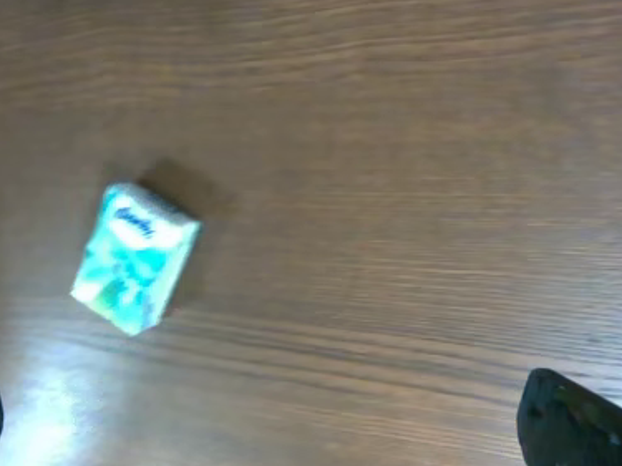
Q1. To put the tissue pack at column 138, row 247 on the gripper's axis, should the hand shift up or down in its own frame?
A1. It's down in the gripper's frame.

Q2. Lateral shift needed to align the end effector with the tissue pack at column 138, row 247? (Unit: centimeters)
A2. Close to 7 cm left.

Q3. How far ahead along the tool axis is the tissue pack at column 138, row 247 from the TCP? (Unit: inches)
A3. Around 8 in to go.

